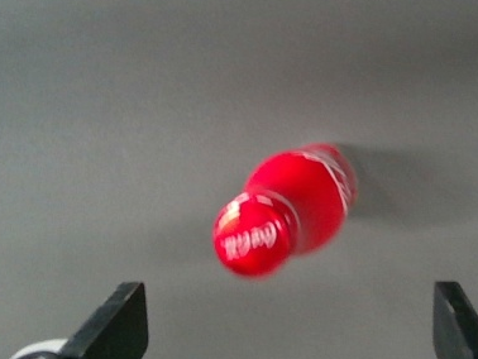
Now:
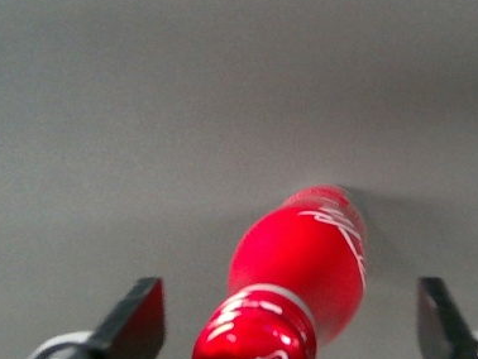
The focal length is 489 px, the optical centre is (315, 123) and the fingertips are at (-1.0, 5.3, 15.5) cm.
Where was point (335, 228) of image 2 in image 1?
[322, 164]
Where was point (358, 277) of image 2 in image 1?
[339, 200]
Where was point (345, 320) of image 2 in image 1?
[331, 232]
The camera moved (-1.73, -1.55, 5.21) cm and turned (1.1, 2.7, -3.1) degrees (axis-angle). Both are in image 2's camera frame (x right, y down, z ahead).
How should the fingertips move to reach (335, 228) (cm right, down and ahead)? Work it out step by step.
In image 1: (322, 164)
Lens distortion: small
Corrected for the turn = (322, 164) rotated by (-1.1, -2.7, 3.1) degrees = (296, 173)
Shift in y = 173 - 228 = -55 px
Pixels from centre = 173 - 123 = 50 px
Depth = (focal length · move down - pixels from centre · move ahead) / shift = (489 · (-1.55) - 50 · 5.21) / (-55) = (-757.95 - 260.5) / (-55) = -1018.45 / (-55) = 18.5 cm
Right of the camera = (x - centre x) · depth / focal length = (335 - 315) · 18.5 / 489 = 0.8 cm
Down from the camera = (y - centre y) · depth / focal length = (228 - 123) · 18.5 / 489 = 4.0 cm
From the fingertips = (right, down, depth) - fingertips = (0.8, 4.0, 18.5) - (-1.0, 5.3, 15.5) = (1.8, -1.3, 3.0) cm
If I closed now, would that point be between the fingertips? no
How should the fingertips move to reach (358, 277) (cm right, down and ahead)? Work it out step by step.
In image 1: (339, 200)
Lens distortion: small
Corrected for the turn = (339, 200) rotated by (-1.1, -2.7, 3.1) degrees = (312, 210)
Shift in y = 210 - 277 = -67 px
Pixels from centre = 210 - 123 = 87 px
Depth = (focal length · move down - pixels from centre · move ahead) / shift = (489 · (-1.55) - 87 · 5.21) / (-67) = (-757.95 - 453.27) / (-67) = -1211.22 / (-67) = 18.1 cm
Right of the camera = (x - centre x) · depth / focal length = (358 - 315) · 18.1 / 489 = 1.6 cm
Down from the camera = (y - centre y) · depth / focal length = (277 - 123) · 18.1 / 489 = 5.7 cm
From the fingertips = (right, down, depth) - fingertips = (1.6, 5.7, 18.1) - (-1.0, 5.3, 15.5) = (2.6, 0.4, 2.6) cm
If I closed now, would that point be between the fingertips? no
